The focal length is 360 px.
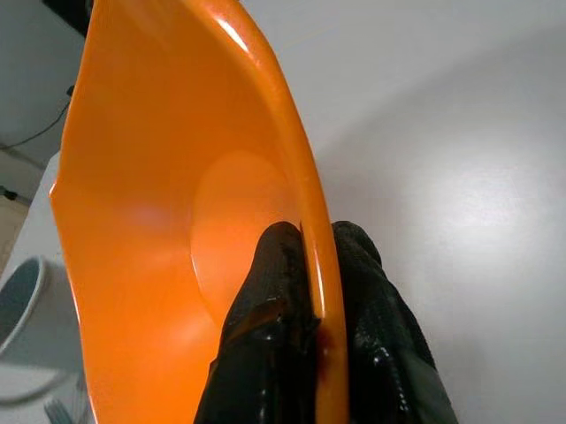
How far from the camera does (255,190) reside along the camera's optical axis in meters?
0.14

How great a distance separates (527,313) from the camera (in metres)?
0.14

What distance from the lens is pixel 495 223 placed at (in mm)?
167

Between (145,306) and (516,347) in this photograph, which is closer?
(516,347)

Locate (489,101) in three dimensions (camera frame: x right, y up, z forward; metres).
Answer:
(0.117, 0.061, 0.200)

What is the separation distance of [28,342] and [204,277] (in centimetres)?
15.6

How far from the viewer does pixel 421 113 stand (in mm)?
223

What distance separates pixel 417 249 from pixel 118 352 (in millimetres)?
161

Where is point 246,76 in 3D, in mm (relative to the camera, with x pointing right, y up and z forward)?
(-7, 25, 67)

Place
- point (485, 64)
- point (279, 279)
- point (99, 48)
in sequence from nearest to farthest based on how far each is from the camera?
1. point (279, 279)
2. point (99, 48)
3. point (485, 64)

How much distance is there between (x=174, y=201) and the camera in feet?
0.60

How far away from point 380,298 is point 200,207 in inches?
4.94

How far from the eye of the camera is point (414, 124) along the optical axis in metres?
0.22

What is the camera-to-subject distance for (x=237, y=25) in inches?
2.64

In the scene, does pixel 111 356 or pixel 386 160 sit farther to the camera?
pixel 386 160

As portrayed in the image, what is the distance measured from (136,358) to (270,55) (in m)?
0.17

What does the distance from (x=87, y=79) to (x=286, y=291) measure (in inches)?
5.40

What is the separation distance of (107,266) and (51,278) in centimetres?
11.7

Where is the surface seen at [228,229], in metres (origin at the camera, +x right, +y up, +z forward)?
(-0.023, -0.009, 0.157)

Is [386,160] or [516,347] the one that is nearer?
[516,347]

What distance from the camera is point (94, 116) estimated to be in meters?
0.16

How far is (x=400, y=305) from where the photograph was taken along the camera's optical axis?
6.3 cm

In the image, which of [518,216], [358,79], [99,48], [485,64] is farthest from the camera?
[358,79]
